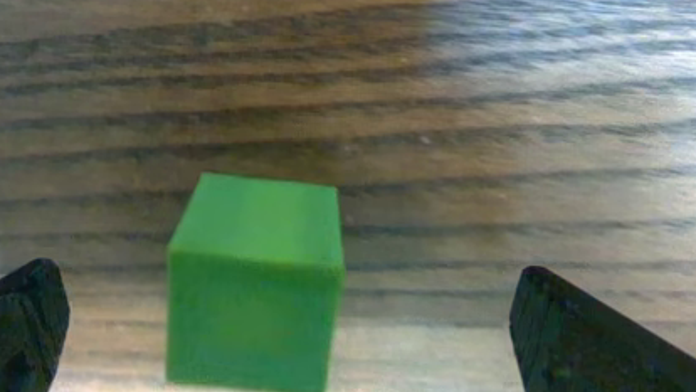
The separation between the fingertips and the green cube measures 18 mm.
